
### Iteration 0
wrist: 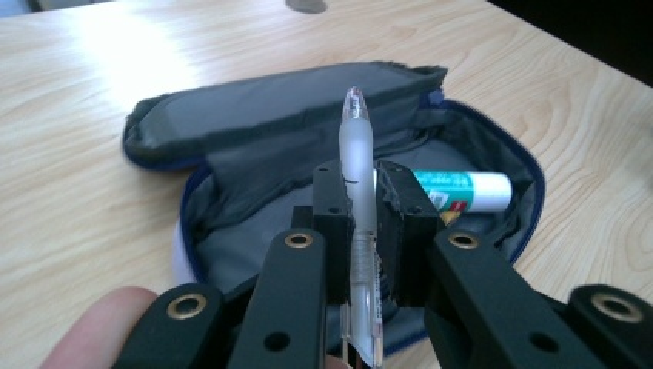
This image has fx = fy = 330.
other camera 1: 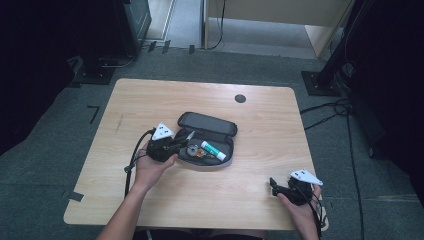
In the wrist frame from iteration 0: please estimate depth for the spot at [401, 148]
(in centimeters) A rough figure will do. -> 24

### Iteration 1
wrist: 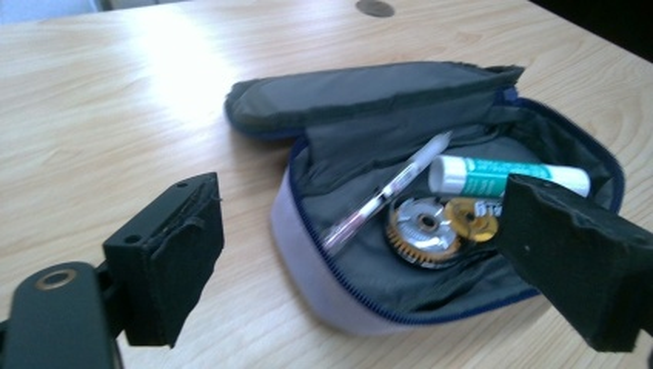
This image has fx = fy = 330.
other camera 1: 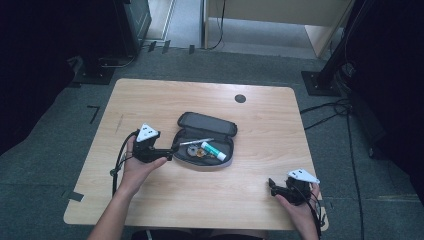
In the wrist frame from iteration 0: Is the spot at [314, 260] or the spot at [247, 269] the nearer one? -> spot at [314, 260]
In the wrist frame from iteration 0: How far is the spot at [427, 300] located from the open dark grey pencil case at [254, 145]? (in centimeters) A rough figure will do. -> 13
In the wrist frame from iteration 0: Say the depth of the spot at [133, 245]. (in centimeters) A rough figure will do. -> 18
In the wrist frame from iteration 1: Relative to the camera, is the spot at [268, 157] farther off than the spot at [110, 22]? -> no
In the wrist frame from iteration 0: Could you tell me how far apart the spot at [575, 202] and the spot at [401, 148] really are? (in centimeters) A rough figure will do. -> 14
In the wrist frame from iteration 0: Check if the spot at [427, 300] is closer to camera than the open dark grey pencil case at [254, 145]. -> yes
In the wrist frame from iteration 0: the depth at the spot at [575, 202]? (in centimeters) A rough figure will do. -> 25
